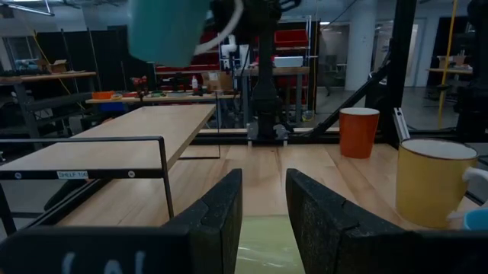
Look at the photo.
If the gripper moved right, as seen from its wrist camera, would that carry it toward the white handle near <471, 172>?
A. yes
B. no
A
A stop to keep the yellow-patterned mug near <438, 162> from being dragged toward the gripper should go on which side of the yellow-patterned mug near <438, 162>, right or left, in the camera's view?
A. left
B. right
A
